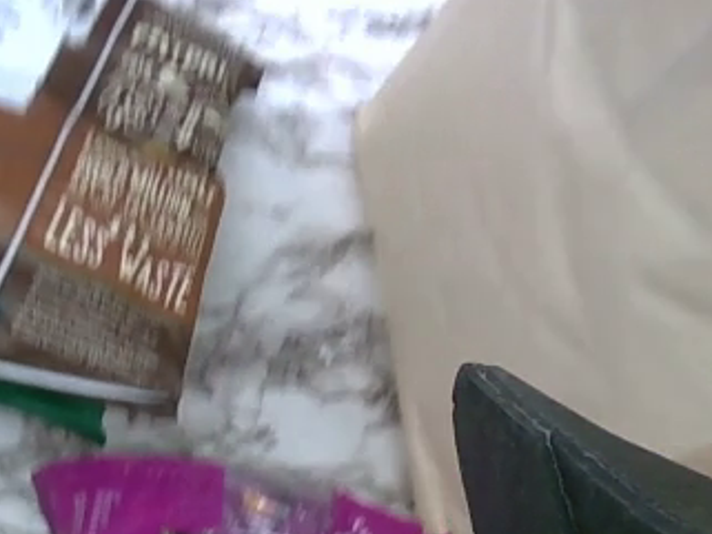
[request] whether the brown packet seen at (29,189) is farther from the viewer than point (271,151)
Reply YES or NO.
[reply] NO.
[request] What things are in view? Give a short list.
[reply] brown printed packet, magenta packet, cream fabric, dark gripper finger, marbled surface
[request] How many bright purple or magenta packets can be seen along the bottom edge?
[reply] There is one magenta packet.
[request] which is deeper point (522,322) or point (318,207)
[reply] Point (318,207).
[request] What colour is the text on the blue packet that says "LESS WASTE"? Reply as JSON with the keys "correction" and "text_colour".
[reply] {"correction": "The packet that says LESS WASTE is brown, not blue.", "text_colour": "white"}
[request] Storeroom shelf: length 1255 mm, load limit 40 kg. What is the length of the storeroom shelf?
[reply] 1255 mm
